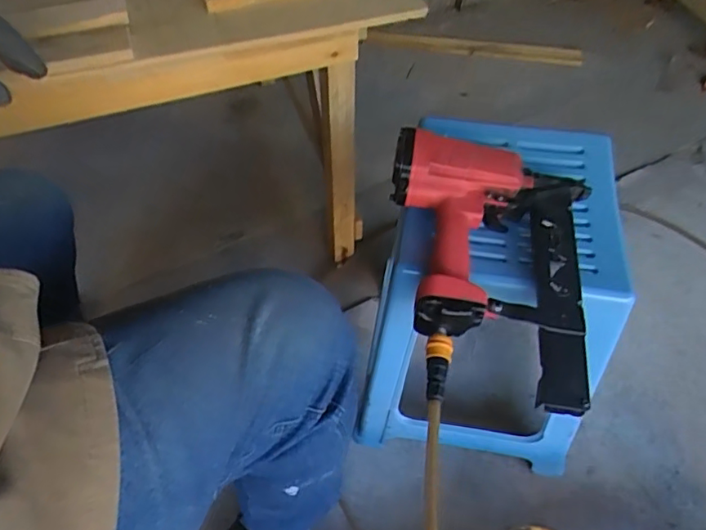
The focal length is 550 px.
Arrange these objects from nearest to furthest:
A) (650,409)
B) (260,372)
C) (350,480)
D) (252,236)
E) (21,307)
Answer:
(21,307), (260,372), (350,480), (650,409), (252,236)

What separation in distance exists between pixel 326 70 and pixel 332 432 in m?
0.598

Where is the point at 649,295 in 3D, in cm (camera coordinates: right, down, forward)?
(64.5, 6.7, 119.5)

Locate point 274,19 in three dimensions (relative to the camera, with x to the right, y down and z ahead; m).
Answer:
(-0.125, -0.388, 0.867)

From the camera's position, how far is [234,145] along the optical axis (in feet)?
5.144

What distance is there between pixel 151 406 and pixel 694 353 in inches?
44.08

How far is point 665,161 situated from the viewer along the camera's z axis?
5.252 ft

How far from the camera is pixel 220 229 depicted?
1.399m

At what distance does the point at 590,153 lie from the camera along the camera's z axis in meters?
0.818

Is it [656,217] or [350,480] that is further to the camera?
[656,217]

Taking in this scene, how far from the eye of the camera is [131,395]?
0.393m

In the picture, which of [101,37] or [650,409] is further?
[650,409]

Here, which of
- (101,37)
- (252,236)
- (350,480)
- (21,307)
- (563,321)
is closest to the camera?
(21,307)

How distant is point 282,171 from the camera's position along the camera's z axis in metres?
1.450

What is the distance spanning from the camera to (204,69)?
2.508 ft

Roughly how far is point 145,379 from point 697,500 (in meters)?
0.961

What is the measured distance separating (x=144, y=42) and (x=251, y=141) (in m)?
0.876

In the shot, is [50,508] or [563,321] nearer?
[50,508]

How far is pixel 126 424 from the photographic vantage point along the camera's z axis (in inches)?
14.87

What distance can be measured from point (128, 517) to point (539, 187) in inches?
22.79

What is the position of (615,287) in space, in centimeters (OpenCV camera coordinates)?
(30.5, 2.6, 63.8)

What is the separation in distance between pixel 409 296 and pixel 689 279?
89.9 cm

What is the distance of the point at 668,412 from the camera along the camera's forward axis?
1041 mm
